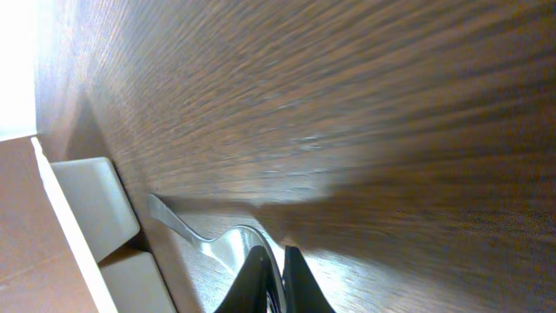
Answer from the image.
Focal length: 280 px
Comparing how far the spot at pixel (347, 142) and the spot at pixel (535, 28) are from the camera, the nearer is the spot at pixel (535, 28).
The z-distance from the camera to the spot at pixel (257, 182) is 0.111 m.
Comparing the spot at pixel (205, 218) with the spot at pixel (299, 12), the object at greater depth is the spot at pixel (205, 218).
By my estimate, the spot at pixel (118, 282) is 0.251 m from the camera.
The direct distance between the spot at pixel (118, 282) and the spot at pixel (535, 28) works out to 0.306 m.
By my estimate, the spot at pixel (69, 14) is 0.222 m from the camera.
